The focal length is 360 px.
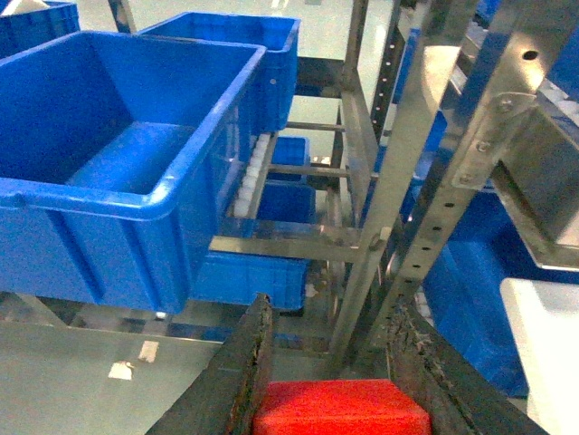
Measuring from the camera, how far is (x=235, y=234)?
52.5cm

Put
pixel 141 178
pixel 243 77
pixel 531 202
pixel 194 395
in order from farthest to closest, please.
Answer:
pixel 141 178, pixel 243 77, pixel 531 202, pixel 194 395

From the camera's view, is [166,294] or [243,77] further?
[243,77]

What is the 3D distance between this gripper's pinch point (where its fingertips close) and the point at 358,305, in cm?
57.3

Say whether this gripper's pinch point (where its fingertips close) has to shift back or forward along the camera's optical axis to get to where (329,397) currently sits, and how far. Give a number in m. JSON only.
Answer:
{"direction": "back", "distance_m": 0.023}

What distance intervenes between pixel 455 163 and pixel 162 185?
0.326 m

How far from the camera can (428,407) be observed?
0.073m

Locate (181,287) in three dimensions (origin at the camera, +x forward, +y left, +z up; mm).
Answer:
(385, 122, -66)

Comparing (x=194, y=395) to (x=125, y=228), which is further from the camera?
(x=125, y=228)

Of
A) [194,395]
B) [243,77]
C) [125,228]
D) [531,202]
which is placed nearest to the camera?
[194,395]

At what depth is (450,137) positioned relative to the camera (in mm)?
419

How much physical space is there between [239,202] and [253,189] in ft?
0.157

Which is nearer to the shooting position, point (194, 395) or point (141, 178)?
point (194, 395)

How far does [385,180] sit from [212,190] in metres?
0.208

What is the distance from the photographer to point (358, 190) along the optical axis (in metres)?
0.644

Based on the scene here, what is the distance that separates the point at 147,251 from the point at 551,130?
39.3 cm

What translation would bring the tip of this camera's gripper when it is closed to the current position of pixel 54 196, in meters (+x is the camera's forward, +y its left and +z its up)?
(0.181, 0.198, 0.046)

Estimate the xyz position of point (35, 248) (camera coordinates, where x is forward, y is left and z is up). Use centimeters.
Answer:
(33.6, 24.3, -2.2)

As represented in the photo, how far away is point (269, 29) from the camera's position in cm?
97.5

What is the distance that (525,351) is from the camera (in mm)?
378

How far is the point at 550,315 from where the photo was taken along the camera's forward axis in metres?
0.396

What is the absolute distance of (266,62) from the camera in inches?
26.44

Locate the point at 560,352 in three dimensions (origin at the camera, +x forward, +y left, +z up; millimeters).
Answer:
(369, -272, -131)

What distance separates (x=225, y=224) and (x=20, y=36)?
76.2 centimetres

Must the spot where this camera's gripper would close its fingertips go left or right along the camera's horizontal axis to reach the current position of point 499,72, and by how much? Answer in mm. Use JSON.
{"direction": "right", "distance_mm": 184}

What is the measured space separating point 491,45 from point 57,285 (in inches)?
19.63

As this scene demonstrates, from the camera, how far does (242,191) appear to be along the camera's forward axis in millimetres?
614
